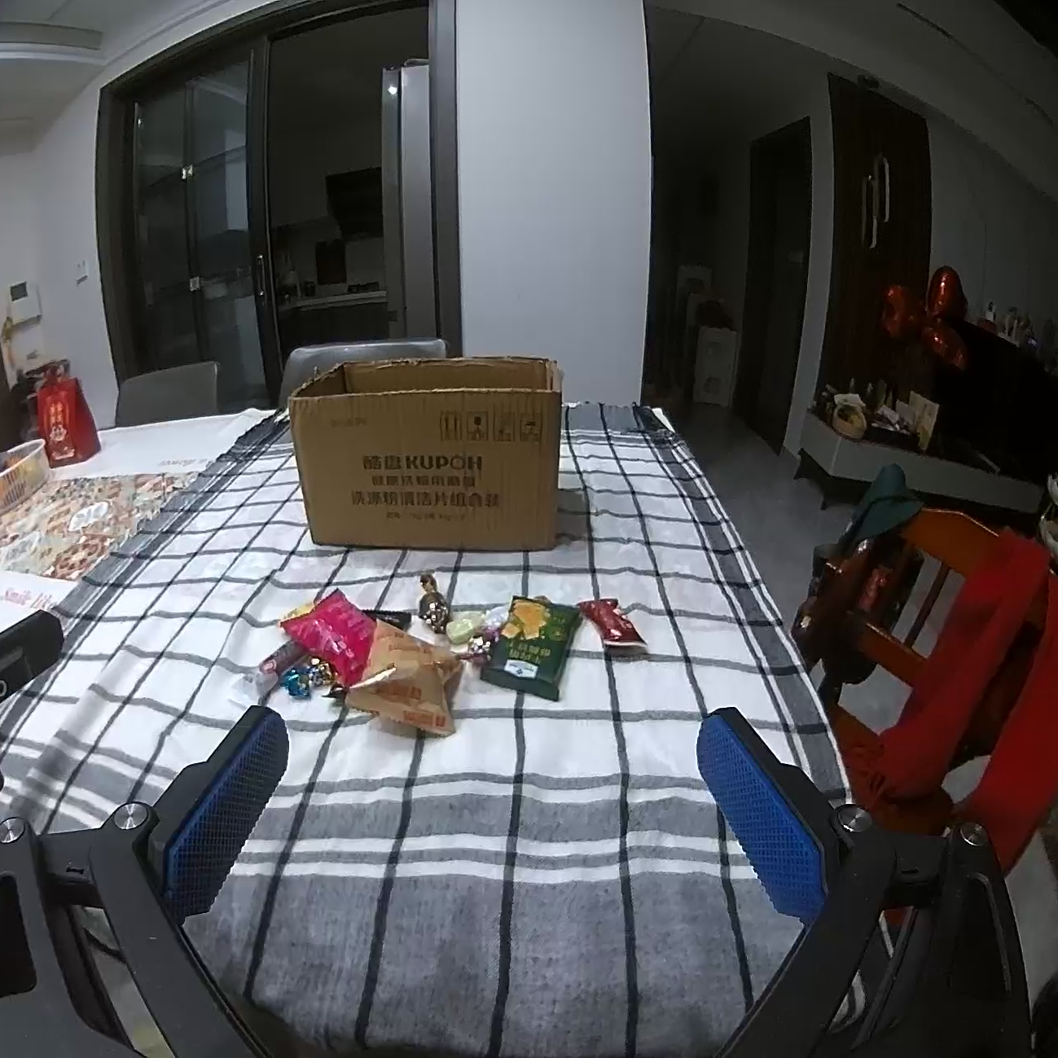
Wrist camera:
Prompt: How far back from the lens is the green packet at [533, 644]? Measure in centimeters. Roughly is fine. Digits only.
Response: 34

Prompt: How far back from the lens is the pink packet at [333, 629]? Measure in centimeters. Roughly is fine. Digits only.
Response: 32

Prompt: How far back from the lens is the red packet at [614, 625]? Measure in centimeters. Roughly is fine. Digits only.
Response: 35

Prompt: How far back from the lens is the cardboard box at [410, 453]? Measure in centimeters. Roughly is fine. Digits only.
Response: 40

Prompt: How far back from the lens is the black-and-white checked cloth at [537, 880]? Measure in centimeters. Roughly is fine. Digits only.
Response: 21

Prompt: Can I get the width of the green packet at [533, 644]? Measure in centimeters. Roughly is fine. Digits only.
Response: 5

